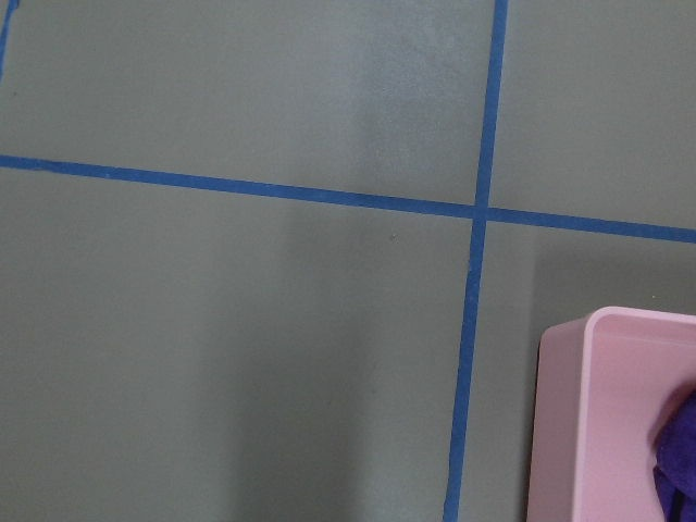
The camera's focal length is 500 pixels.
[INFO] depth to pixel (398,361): 14.4 inches
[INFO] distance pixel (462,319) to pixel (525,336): 1.8 inches
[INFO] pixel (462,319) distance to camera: 14.5 inches
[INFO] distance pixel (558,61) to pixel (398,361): 10.3 inches
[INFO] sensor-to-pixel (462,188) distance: 14.9 inches
